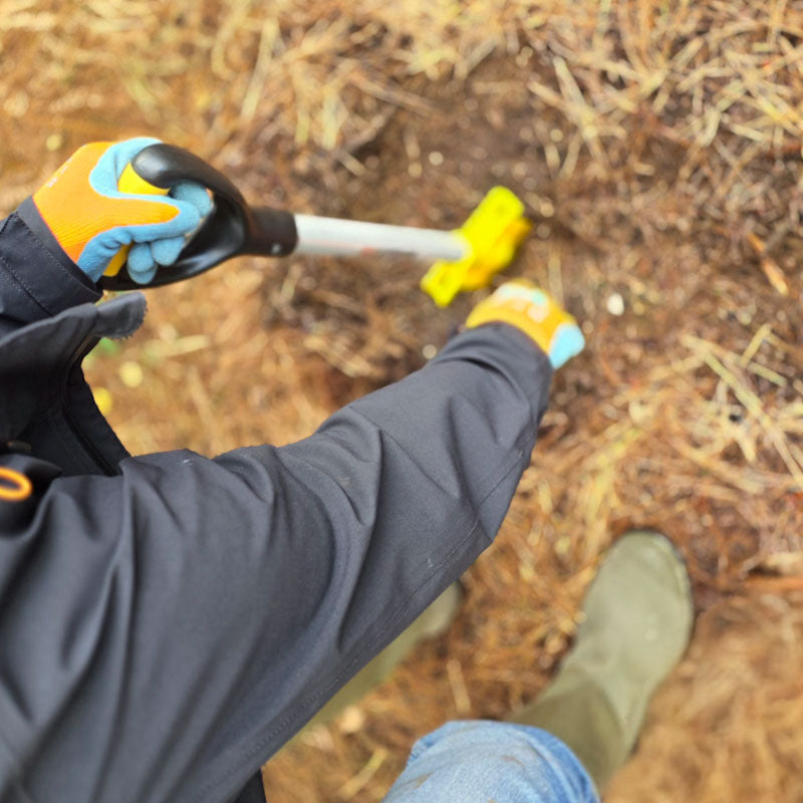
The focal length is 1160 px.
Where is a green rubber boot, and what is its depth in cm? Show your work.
Location: (617, 654)
Edge pixels: (577, 757), (663, 536)
Size in the image = √((663 - 577)² + (757 - 536)²) = 237 px
Actual size ≈ 28.6 cm
Distance = focal length · actual size / size in the image = 1160 · 28.6 / 237 = 140.0 cm
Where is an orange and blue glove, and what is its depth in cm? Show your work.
Location: (117, 211)
Edge pixels: (37, 191), (190, 231)
Size in the image = √((190 - 37)² + (231 - 191)²) = 158 px
Actual size ≈ 13.4 cm
Distance = focal length · actual size / size in the image = 1160 · 13.4 / 158 = 98.4 cm
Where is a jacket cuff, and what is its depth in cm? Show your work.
Location: (42, 264)
Edge pixels: (8, 218), (73, 305)
Size in the image = √((73 - 8)² + (305 - 218)²) = 109 px
Actual size ≈ 8.9 cm
Distance = focal length · actual size / size in the image = 1160 · 8.9 / 109 = 94.7 cm
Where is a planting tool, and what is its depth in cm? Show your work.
Location: (317, 234)
Edge pixels: (118, 186), (513, 252)
Size in the image = √((513 - 118)² + (252 - 186)²) = 400 px
Actual size ≈ 41.2 cm
Distance = focal length · actual size / size in the image = 1160 · 41.2 / 400 = 119.5 cm
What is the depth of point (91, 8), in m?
1.653
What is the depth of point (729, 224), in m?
1.269
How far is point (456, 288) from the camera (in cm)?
143.0
